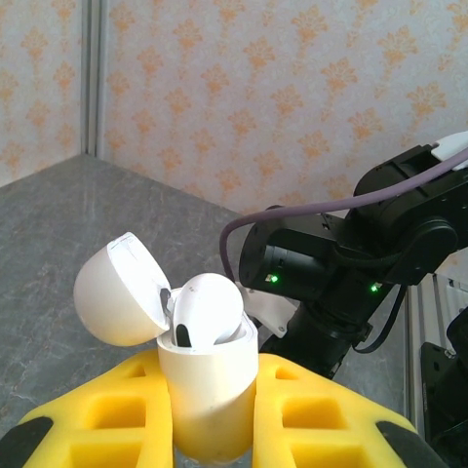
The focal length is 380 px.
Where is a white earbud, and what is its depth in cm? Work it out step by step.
Position in the image: (207, 316)
Edges: (173, 305), (241, 317)
Span in the image = √((241 - 173)² + (317 - 305)²) = 69 px
Actual span ≈ 1.4 cm
Depth = focal length × actual span / span in the image = 380 × 1.4 / 69 = 7.7 cm
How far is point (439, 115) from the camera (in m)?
0.600
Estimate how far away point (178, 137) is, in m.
0.804
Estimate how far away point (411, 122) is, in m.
0.619
